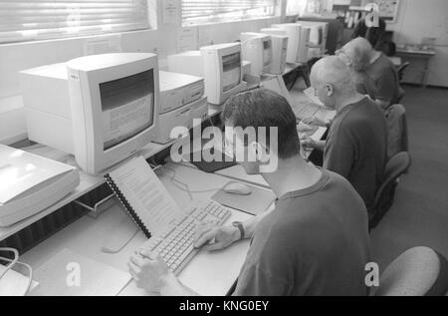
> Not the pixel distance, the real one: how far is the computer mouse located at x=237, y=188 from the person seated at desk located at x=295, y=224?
They're about 0.73m apart.
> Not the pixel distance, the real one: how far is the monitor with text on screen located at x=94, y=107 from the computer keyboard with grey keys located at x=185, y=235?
They're about 0.55m apart.
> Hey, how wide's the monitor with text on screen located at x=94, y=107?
Roughly 0.41m.
